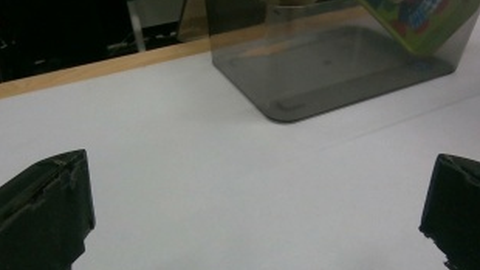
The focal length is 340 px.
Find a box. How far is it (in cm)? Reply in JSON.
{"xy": [332, 34], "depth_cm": 25.8}
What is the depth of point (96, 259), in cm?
20.0
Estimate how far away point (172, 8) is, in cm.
163.7
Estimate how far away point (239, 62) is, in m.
0.322
